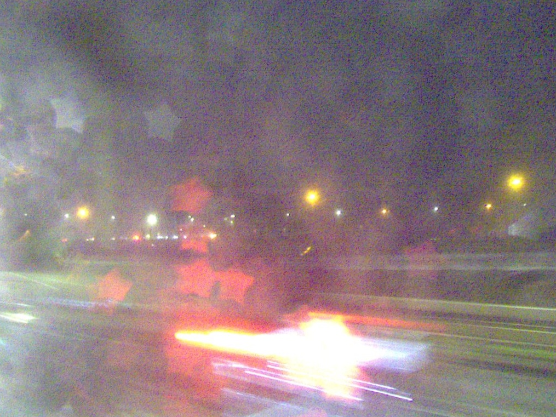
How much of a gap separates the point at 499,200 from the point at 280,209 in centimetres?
917

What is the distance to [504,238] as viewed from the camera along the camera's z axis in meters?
10.8

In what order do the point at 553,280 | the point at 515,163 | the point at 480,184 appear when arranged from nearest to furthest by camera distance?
the point at 515,163
the point at 553,280
the point at 480,184

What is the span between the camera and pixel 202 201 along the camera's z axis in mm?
21503

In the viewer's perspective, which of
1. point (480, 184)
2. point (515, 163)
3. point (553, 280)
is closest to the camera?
point (515, 163)

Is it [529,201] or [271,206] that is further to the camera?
[271,206]

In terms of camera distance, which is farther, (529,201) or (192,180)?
(192,180)

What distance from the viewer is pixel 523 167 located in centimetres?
1153

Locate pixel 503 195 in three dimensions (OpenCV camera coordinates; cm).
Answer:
(541, -30, 1379)

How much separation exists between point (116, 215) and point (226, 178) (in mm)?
12485

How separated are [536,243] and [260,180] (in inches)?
434

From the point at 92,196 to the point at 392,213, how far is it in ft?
18.9

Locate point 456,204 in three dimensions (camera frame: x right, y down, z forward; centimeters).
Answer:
(339, -6, 1088)

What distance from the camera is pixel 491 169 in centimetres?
1328

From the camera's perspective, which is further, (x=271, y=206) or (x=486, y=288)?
(x=271, y=206)

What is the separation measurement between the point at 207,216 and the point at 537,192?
11727 millimetres

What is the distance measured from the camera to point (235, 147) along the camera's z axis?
872 inches

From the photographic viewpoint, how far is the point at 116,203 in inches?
395

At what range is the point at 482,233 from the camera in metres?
11.0

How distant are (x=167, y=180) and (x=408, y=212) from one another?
497 inches

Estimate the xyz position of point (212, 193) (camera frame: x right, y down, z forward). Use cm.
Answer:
(-242, -53, 1966)

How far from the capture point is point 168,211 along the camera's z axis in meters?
22.5

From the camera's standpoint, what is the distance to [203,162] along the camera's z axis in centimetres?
2196
